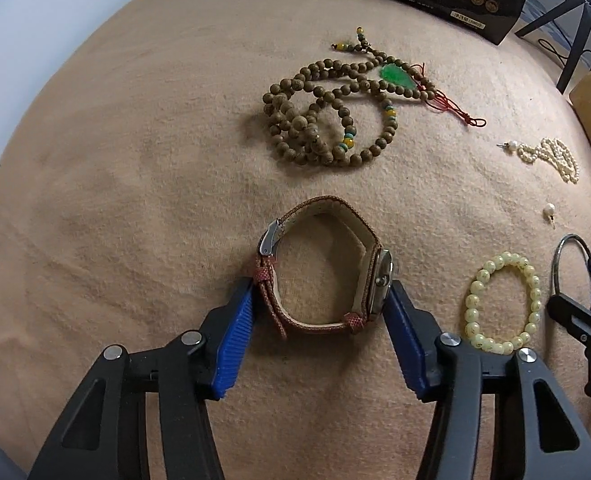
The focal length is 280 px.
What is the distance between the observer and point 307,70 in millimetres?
151

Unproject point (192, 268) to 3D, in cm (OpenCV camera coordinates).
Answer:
(-5.0, 1.4, 12.7)

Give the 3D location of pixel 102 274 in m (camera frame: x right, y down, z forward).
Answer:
(-0.105, 0.021, 0.124)

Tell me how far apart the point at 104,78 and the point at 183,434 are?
25.4 centimetres

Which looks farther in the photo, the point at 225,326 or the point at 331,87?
the point at 331,87

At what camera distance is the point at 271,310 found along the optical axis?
10.8 cm

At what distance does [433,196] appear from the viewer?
141 millimetres

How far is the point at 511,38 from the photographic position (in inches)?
8.83

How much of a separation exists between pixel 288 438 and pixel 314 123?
164 millimetres

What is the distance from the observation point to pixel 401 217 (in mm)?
137

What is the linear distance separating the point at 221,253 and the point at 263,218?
0.087 ft

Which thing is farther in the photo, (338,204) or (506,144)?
(506,144)

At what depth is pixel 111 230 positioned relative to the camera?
131mm

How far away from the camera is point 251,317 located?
4.42 inches

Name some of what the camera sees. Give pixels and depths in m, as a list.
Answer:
- tan-covered desk [114,155]: 0.144 m
- watch [326,272]: 0.128 m

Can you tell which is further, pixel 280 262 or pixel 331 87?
pixel 331 87

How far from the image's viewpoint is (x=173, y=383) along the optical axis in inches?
2.39

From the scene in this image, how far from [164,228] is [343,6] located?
263mm
